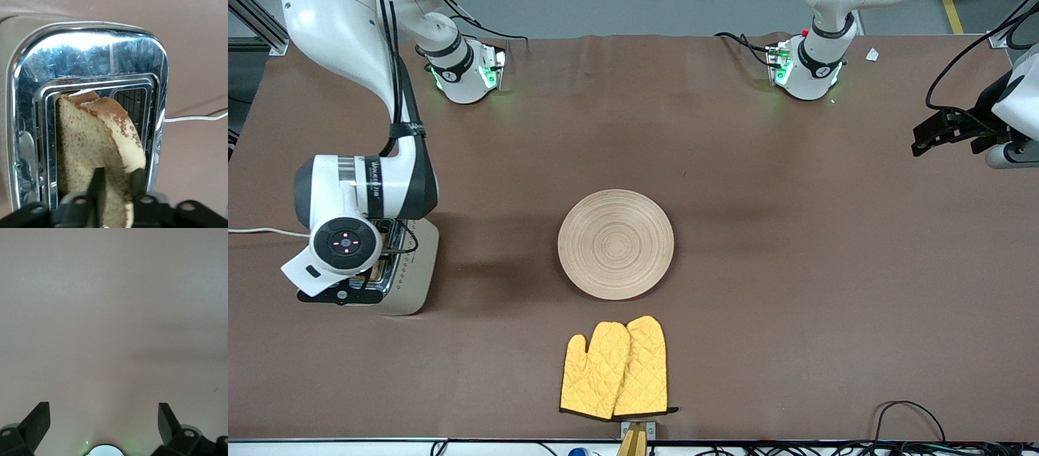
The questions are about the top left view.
Prompt: gripper cam: up or down to line up with the bread seen at column 97, row 142?
1: down
2: up
Response: 2

Prompt: left or right to line up w/ the bread seen at column 97, row 142?
1: right
2: left
Response: 2

Prompt: From the camera, how far is the bread seen at column 97, row 142?
1: 0.159 metres
2: 0.021 metres
3: 0.041 metres
4: 0.081 metres
Response: 1

